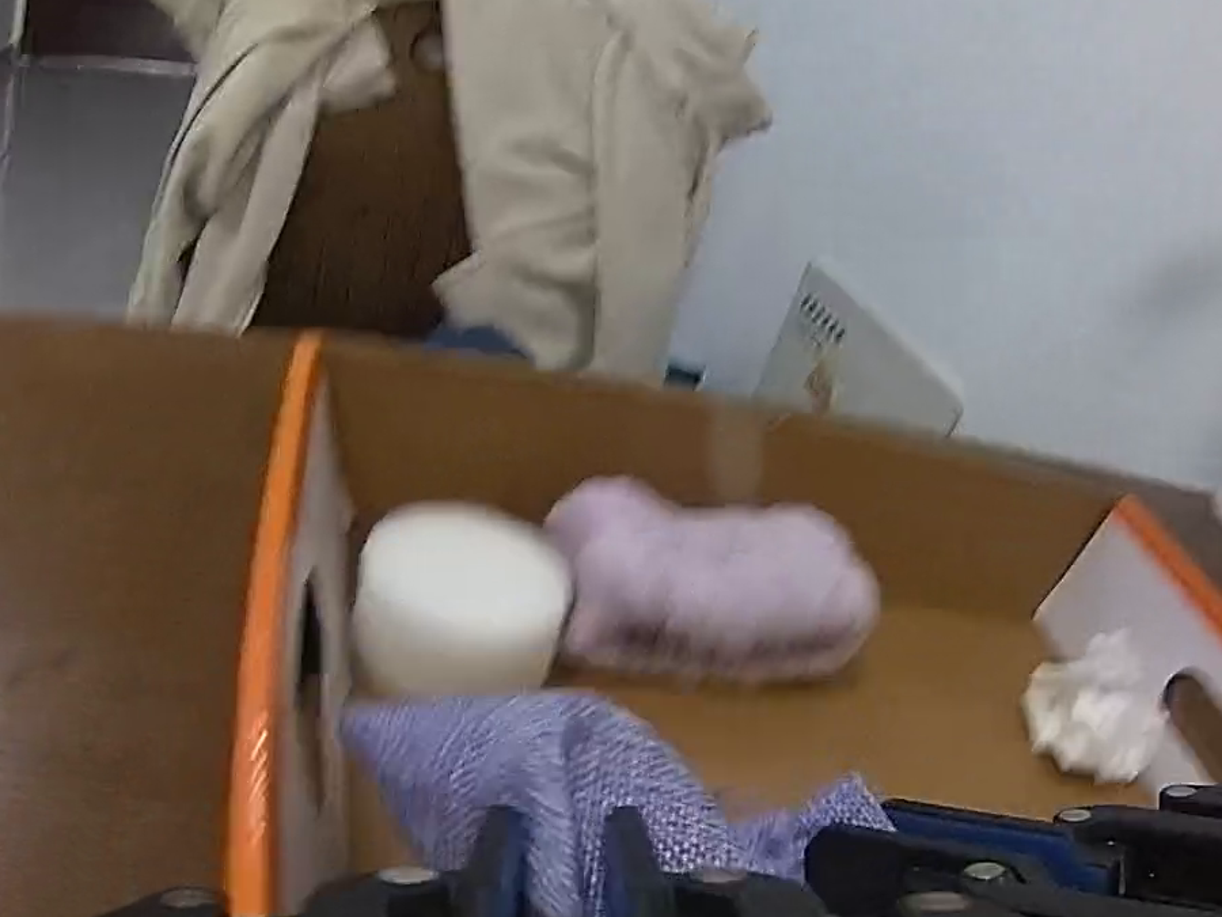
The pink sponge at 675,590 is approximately 5.4 cm in width.
